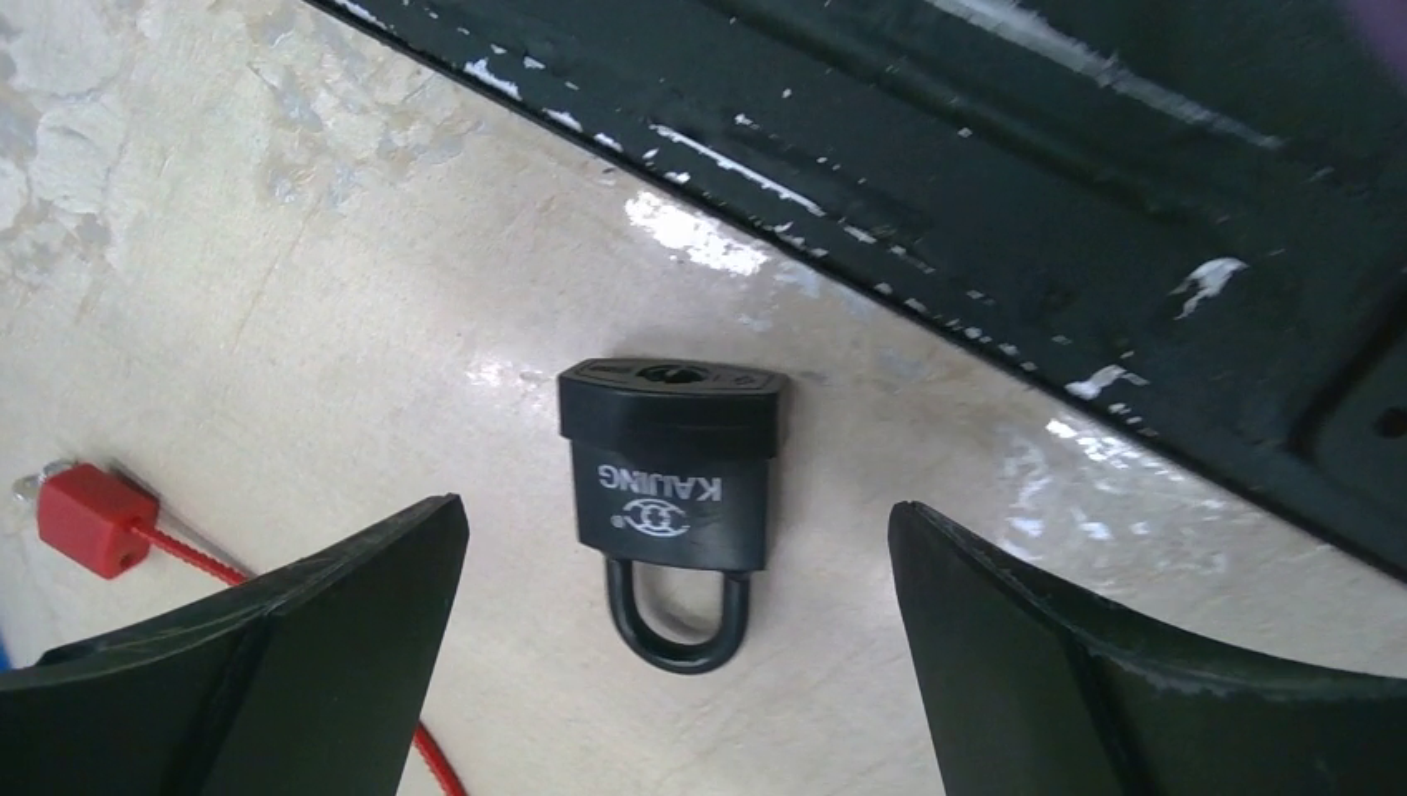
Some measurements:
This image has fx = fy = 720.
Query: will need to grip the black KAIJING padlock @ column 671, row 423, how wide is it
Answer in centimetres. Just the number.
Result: 5.1
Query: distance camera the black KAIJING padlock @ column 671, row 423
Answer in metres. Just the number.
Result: 0.166
